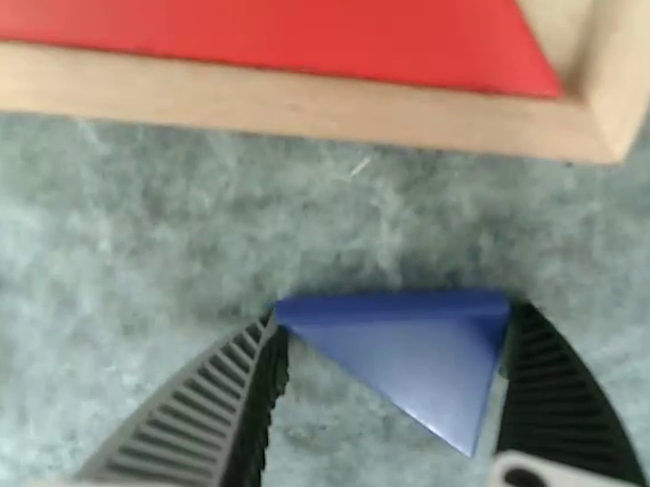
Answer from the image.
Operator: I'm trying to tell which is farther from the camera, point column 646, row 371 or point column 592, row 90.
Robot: Point column 646, row 371.
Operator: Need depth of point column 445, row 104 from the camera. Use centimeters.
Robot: 8.2 centimetres.
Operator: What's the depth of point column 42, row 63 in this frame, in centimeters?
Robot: 7.6 centimetres.
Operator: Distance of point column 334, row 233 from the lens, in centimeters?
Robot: 10.2 centimetres.
